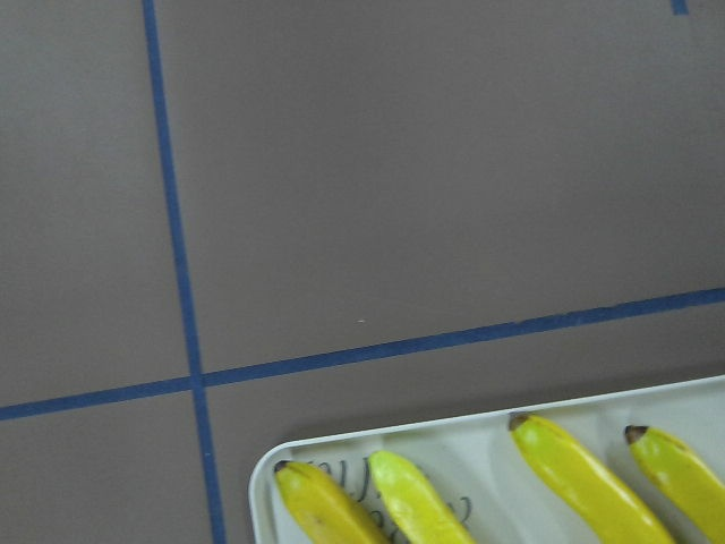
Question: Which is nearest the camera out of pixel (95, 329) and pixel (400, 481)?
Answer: pixel (400, 481)

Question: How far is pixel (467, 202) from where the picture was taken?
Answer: 384 millimetres

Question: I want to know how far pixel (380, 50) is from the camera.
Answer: 406 millimetres

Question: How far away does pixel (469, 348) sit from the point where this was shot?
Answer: 371 millimetres

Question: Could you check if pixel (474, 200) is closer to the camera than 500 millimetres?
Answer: yes

